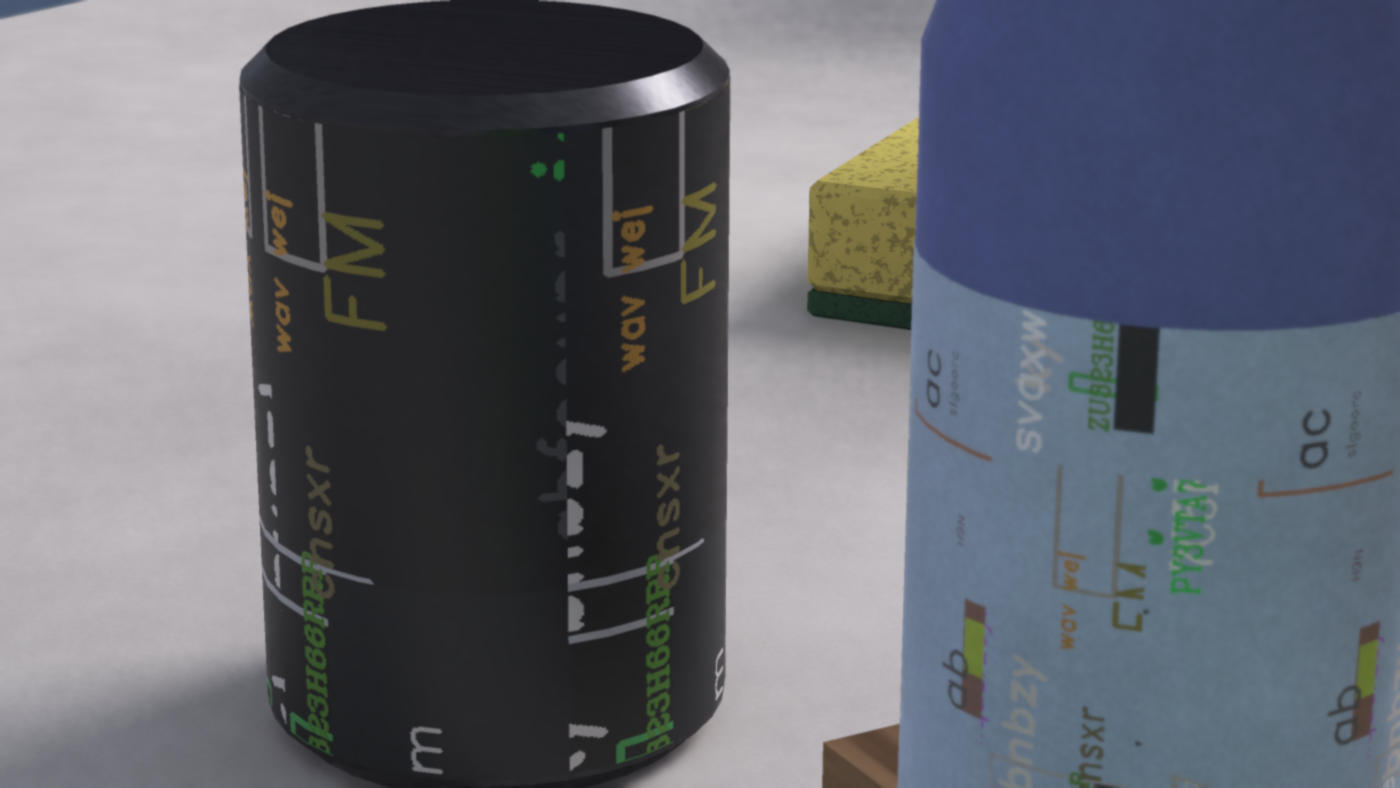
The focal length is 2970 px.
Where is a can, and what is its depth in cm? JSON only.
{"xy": [490, 387], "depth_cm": 42.8}
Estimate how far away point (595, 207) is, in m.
0.423
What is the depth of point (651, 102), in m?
0.426
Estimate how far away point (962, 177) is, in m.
0.313
